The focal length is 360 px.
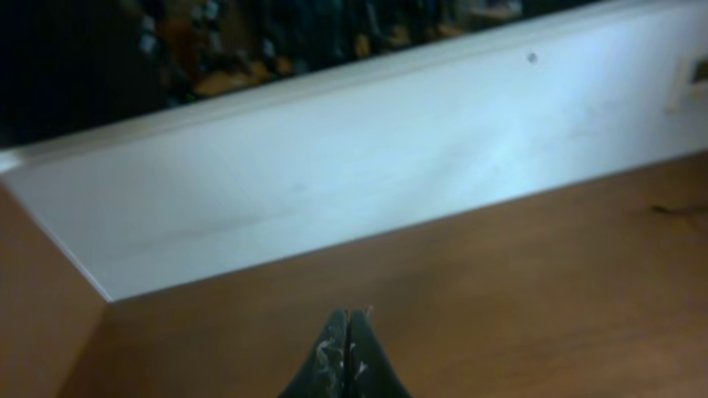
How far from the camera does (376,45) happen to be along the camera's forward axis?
728mm

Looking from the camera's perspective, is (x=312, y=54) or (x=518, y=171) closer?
(x=312, y=54)

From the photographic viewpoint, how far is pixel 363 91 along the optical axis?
0.704m

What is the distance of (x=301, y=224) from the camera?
84.0cm

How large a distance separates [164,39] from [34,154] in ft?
1.112

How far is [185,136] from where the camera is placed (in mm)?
693

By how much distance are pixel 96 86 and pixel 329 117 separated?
17.74 inches

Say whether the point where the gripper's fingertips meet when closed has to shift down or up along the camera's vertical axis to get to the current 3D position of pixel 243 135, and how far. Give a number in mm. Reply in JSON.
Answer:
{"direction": "up", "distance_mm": 162}

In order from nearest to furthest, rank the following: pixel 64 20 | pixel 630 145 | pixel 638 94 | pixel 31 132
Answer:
pixel 64 20 → pixel 31 132 → pixel 638 94 → pixel 630 145

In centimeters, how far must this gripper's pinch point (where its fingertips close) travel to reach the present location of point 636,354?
62.9

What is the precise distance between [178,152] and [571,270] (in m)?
0.792

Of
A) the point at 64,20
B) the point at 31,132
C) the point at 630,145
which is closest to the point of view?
the point at 64,20

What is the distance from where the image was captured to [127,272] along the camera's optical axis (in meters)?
0.828

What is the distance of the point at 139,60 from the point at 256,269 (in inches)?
19.73

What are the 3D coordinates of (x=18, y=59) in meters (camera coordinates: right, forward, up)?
(-0.606, 0.641, 0.254)

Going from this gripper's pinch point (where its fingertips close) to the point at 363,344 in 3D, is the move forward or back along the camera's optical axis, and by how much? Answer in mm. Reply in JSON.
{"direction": "back", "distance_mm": 21}

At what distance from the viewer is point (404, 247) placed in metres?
0.825

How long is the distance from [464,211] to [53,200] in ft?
2.936

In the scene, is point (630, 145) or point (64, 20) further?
point (630, 145)

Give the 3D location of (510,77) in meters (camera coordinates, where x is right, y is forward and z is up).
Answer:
(0.323, 0.741, 0.254)

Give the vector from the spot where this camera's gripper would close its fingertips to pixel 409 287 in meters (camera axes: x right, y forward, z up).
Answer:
(0.111, 0.624, -0.142)

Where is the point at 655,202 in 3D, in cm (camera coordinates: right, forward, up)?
(66.2, 78.2, -0.6)

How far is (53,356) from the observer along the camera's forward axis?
0.677 meters

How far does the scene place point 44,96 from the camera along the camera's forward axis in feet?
2.218

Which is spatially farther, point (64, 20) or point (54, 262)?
point (54, 262)

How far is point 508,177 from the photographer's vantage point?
866mm

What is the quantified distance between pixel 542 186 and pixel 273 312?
708mm
